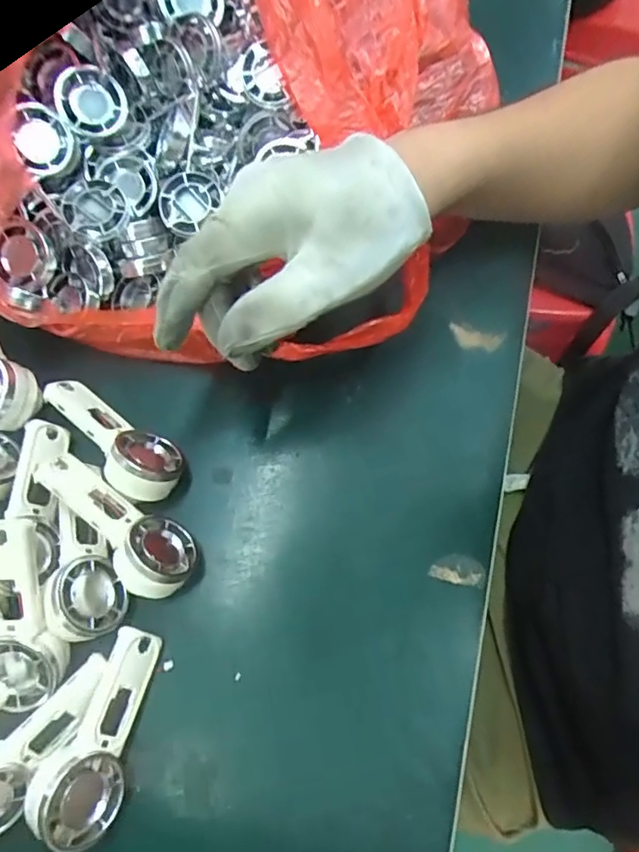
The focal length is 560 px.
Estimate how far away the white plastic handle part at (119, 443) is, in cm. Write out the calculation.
Edge pixels: (43, 394), (178, 484)
Real span ≈ 9.1 cm
Apparent span = √((178 − 43)² + (484 − 394)²) = 162 px
Distance from the camera = focal length × real span / apparent span = 560 × 9.1 / 162 = 31.5 cm
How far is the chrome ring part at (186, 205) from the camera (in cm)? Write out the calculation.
Edge pixels: (210, 176), (165, 227)
Real span ≈ 4.0 cm
Apparent span = √((210 − 165)² + (227 − 176)²) = 68 px
Distance from the camera = focal length × real span / apparent span = 560 × 4.0 / 68 = 32.9 cm
